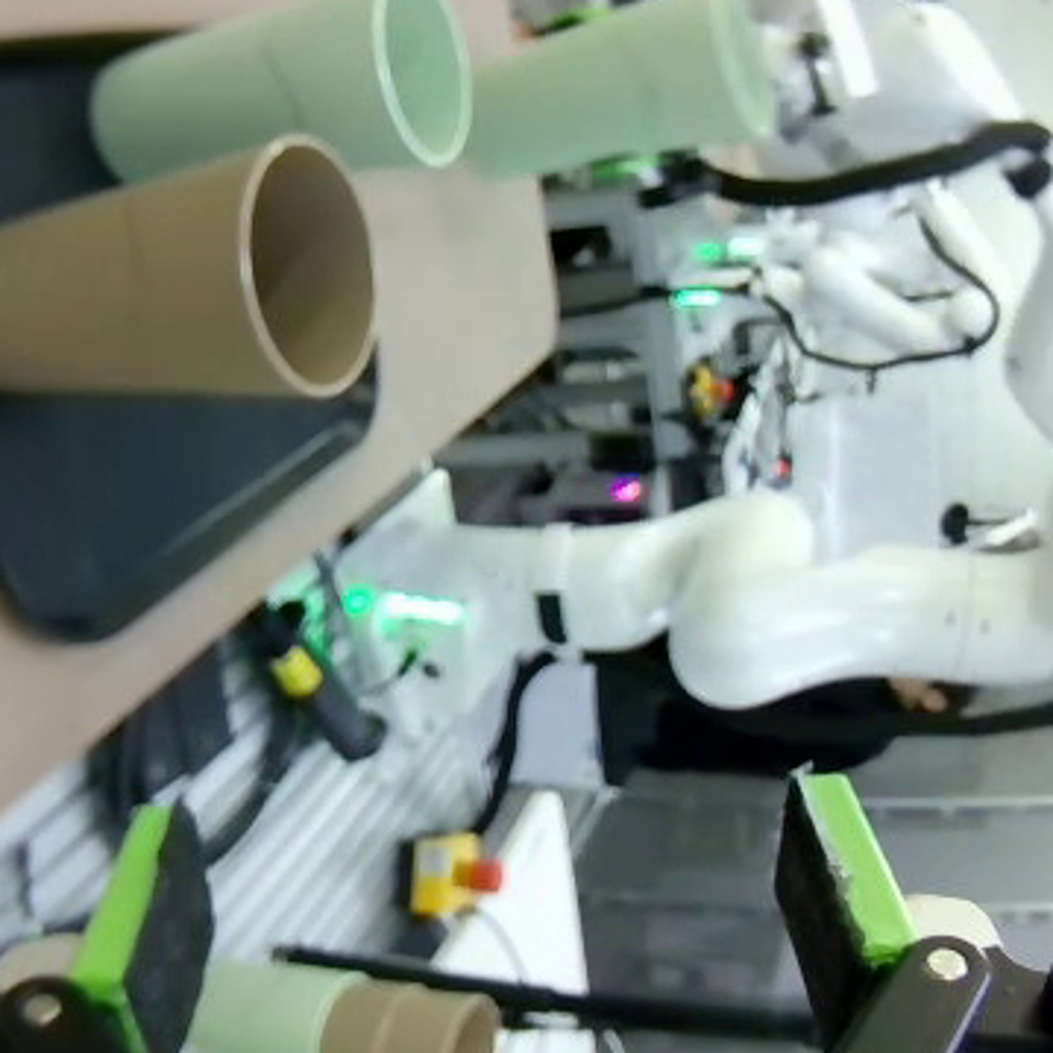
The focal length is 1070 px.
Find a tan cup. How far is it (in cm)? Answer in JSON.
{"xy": [218, 277], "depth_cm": 31.4}
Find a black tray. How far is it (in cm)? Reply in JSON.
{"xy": [107, 497], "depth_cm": 48.0}
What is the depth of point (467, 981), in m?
0.648
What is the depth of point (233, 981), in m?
0.654
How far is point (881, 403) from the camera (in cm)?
234.1
